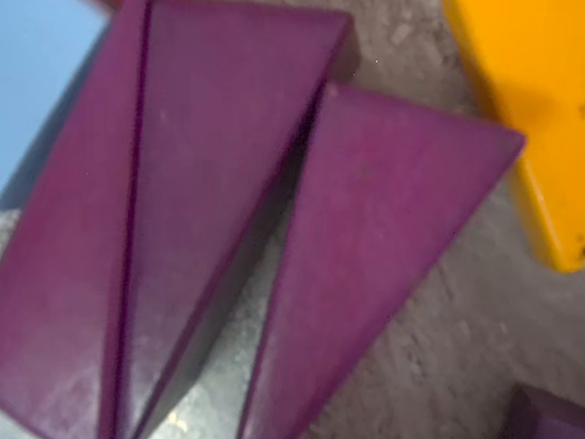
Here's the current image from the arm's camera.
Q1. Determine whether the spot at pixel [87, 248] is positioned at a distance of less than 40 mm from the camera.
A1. no

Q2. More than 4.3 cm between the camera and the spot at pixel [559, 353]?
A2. yes

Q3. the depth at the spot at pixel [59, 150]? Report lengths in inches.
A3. Depth: 3.1 in.

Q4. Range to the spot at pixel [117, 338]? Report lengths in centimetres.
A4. Estimated at 8.0 cm.

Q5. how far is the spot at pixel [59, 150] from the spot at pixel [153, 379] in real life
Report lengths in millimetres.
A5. About 30 mm apart.

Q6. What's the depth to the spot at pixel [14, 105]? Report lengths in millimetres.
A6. Approximately 80 mm.

